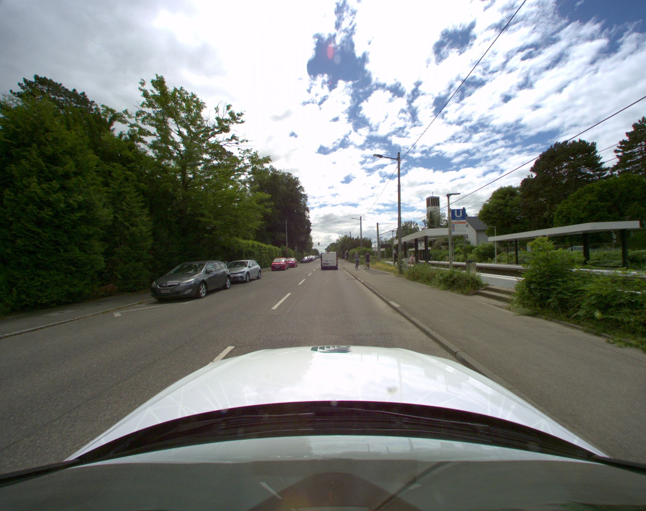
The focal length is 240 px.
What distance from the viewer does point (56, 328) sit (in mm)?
6025

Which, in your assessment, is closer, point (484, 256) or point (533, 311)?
point (533, 311)

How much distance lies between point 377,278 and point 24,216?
15014 mm

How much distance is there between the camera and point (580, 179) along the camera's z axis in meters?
35.1

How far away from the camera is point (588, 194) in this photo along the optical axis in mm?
25747

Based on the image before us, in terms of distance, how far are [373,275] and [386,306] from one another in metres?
10.7

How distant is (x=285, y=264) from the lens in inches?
1103

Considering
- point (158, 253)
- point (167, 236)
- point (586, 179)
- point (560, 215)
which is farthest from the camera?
point (586, 179)

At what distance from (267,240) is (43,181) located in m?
49.6

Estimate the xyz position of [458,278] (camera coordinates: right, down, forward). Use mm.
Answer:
(5127, 923, 9440)

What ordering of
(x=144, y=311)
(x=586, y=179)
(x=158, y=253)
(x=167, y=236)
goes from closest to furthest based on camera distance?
(x=144, y=311)
(x=158, y=253)
(x=167, y=236)
(x=586, y=179)

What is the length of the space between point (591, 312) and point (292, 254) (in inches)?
2066

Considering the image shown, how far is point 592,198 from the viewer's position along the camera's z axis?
2522 centimetres

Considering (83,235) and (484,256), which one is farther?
(484,256)

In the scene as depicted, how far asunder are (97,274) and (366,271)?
18.0m

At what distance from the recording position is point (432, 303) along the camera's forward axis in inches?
287

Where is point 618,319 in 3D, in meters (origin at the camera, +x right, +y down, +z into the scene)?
(5.10, 1.14, 4.23)

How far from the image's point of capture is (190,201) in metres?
15.0

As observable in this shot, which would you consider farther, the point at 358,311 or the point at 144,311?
the point at 144,311

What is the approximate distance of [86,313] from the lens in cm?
749

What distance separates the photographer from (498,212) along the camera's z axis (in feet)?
145

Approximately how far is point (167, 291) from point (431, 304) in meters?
9.04

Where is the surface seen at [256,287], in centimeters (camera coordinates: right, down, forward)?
(-365, 172, 1247)
